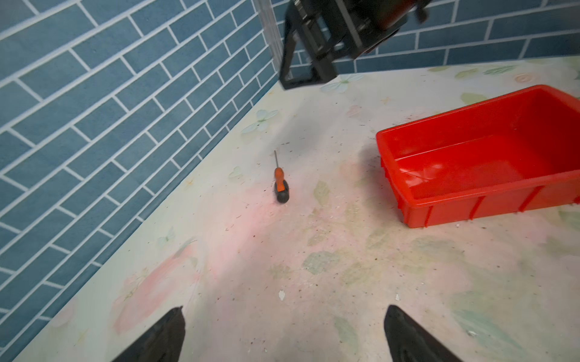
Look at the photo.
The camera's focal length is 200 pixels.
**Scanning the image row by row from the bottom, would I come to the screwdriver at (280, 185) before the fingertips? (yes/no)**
no

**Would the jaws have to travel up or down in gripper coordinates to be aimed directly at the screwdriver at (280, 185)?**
down

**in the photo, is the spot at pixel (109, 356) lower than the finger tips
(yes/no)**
yes

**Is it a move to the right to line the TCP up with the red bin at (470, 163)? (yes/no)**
yes

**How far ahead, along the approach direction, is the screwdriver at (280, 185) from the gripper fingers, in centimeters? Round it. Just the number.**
26

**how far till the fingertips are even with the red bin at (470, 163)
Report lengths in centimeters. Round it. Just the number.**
20

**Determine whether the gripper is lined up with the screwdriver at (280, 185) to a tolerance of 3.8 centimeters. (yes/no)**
no

